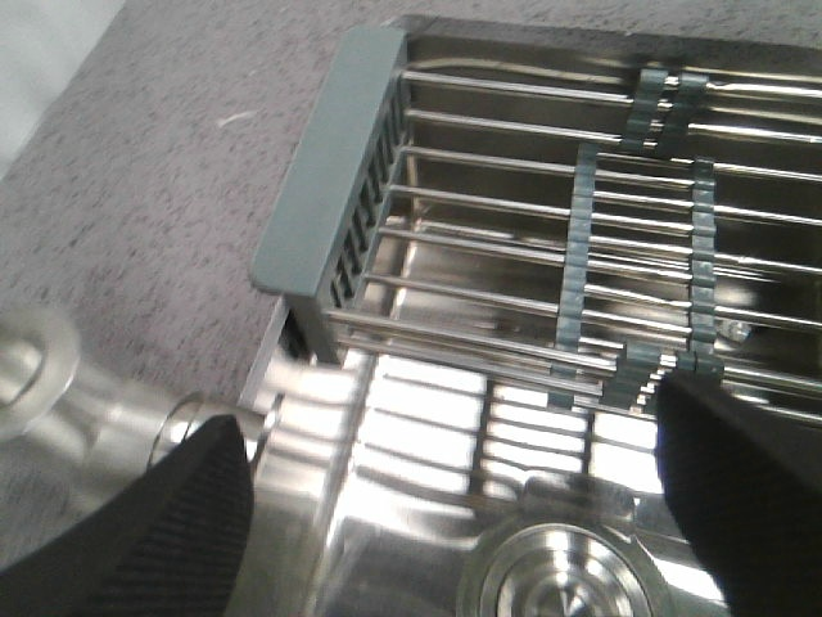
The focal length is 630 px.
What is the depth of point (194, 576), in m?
0.092
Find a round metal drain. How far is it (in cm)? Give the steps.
Location: (555, 568)
Endpoints: (472, 570), (632, 570)
Size in the image = 632 - 472 = 160 px
True size ≈ 9.1 cm
Distance from the camera = focal length * true size / size in the image = 630 * 9.1 / 160 = 35.8 cm
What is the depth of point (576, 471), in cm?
40.1
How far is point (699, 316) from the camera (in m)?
0.346
